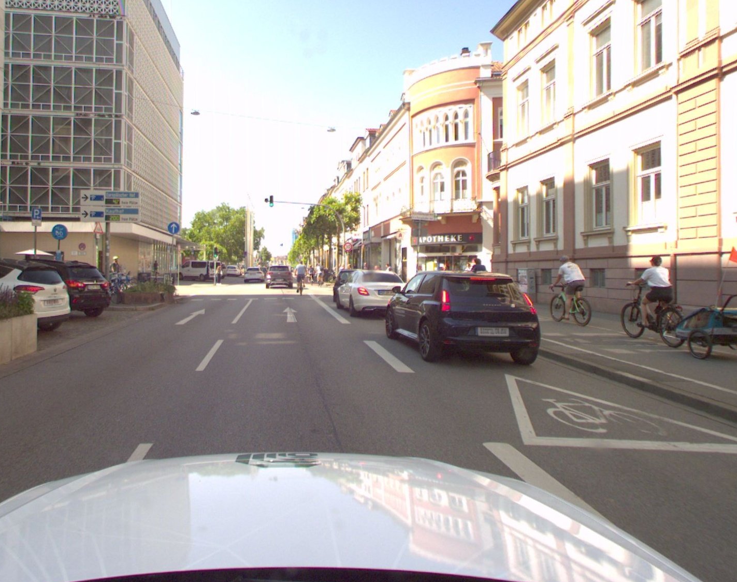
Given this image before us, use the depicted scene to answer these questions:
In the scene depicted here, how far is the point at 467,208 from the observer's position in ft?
118

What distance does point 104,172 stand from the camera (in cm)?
3788

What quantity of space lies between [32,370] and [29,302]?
191 centimetres

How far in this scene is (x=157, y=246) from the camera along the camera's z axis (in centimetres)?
5429

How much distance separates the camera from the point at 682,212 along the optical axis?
1421cm

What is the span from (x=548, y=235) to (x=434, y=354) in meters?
13.5

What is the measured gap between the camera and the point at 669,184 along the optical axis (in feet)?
48.4

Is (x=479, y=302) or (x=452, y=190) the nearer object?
(x=479, y=302)

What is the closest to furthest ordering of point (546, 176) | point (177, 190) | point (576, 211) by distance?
point (576, 211)
point (546, 176)
point (177, 190)

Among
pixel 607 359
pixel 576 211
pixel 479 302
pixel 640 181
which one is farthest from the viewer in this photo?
pixel 576 211

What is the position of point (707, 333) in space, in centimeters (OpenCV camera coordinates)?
(533, 64, 948)

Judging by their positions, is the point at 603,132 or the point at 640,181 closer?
the point at 640,181

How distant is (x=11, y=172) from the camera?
116 feet

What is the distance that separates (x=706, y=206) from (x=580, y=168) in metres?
5.39

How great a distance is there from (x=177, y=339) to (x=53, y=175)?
119 ft

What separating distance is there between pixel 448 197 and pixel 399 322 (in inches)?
1066

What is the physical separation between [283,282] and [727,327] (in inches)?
977

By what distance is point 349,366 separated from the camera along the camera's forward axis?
25.0 ft

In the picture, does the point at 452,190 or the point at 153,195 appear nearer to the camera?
the point at 452,190

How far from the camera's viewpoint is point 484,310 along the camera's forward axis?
792cm

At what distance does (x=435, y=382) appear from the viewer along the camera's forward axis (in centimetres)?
696

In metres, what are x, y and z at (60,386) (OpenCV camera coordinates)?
(-3.99, 1.24, 5.93)

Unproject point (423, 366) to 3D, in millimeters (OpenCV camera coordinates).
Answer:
(747, 1115, 8048)
